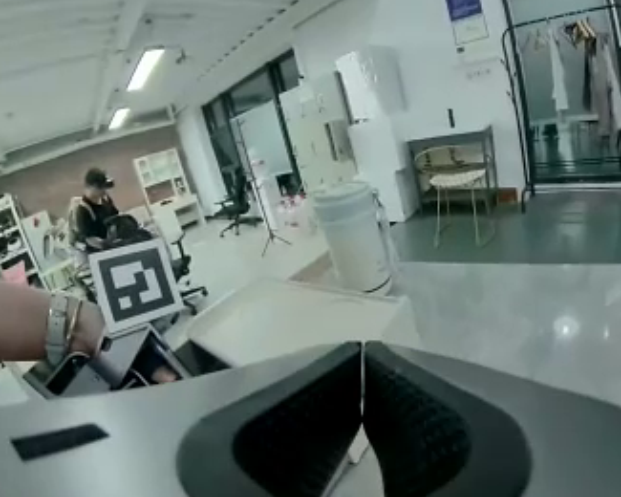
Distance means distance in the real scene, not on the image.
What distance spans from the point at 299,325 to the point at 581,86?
2775 millimetres

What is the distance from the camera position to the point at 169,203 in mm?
4994

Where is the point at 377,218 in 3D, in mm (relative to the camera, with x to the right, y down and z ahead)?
(92, -40, 391)

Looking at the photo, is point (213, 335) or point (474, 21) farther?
point (474, 21)

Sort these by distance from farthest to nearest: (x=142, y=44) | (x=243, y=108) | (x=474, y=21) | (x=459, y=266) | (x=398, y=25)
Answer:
(x=243, y=108) > (x=142, y=44) > (x=398, y=25) > (x=474, y=21) > (x=459, y=266)

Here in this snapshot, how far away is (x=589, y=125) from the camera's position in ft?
5.217

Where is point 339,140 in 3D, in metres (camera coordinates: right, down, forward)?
(0.251, -1.017, 2.602)

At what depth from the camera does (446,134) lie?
6.737 ft

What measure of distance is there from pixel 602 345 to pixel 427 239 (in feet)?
6.520

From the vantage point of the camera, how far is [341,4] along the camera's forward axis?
7.845 feet

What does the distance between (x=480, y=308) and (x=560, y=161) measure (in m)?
2.681

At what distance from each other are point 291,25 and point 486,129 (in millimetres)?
2610

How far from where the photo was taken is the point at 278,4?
2.676 m

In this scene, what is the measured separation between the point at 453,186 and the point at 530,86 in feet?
4.425

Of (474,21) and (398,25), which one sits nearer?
(474,21)

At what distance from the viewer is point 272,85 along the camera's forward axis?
394.1cm

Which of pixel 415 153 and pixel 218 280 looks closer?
pixel 415 153

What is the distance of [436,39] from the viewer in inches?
76.59

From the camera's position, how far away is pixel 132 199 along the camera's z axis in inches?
189.38

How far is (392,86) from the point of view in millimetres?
2330

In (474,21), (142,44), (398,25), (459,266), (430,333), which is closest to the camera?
(430,333)

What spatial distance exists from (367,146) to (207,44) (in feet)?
8.929

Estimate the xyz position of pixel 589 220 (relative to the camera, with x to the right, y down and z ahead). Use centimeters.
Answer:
(193.9, -13.2, 145.9)
